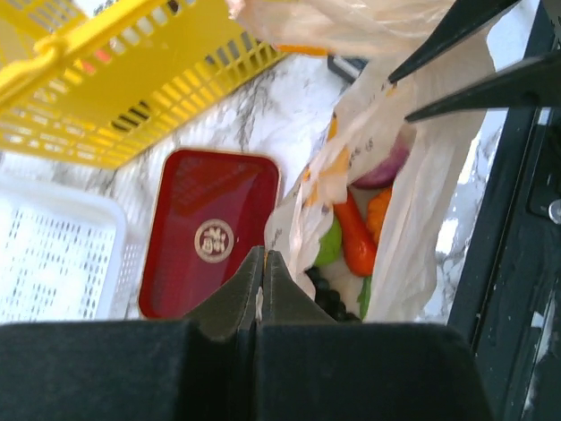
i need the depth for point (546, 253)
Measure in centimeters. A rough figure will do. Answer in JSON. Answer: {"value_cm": 40}
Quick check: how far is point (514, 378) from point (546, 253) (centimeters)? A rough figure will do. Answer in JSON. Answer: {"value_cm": 15}
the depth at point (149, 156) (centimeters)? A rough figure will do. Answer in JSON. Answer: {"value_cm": 51}
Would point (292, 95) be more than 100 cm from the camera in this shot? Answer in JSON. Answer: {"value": false}
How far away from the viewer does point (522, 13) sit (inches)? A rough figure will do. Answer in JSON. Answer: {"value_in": 17}
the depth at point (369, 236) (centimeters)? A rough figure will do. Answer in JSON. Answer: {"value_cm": 42}
